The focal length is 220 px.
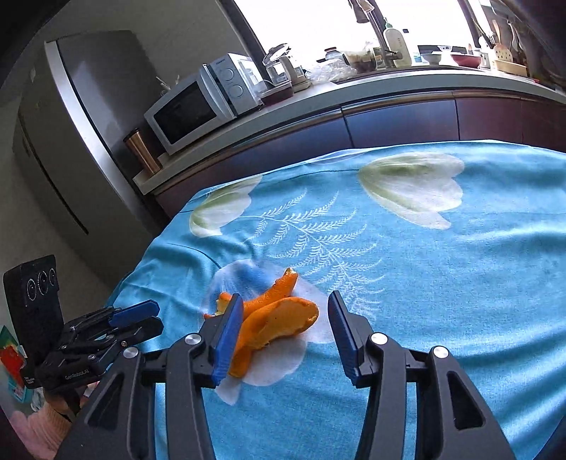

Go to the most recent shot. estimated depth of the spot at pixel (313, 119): 48.7 centimeters
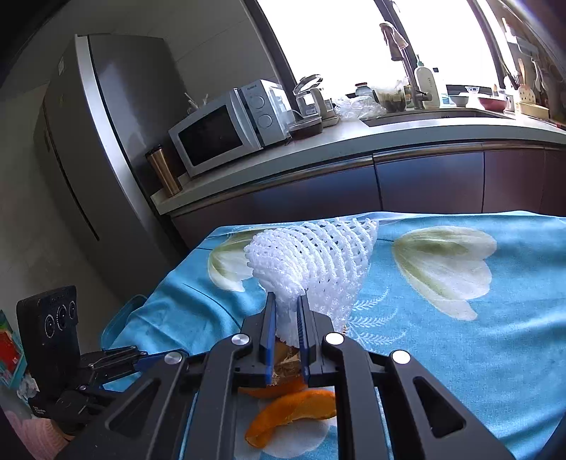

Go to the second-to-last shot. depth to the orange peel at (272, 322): 14.1 centimeters
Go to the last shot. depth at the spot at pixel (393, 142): 43.4 centimeters
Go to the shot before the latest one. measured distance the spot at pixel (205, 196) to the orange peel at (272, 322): 36.2 centimeters
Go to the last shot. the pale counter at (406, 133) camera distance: 40.9 centimeters
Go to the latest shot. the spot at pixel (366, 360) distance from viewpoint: 6.5 centimeters
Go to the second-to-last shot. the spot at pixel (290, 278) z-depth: 17.3 centimeters
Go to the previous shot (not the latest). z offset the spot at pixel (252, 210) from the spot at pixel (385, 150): 5.8 centimeters
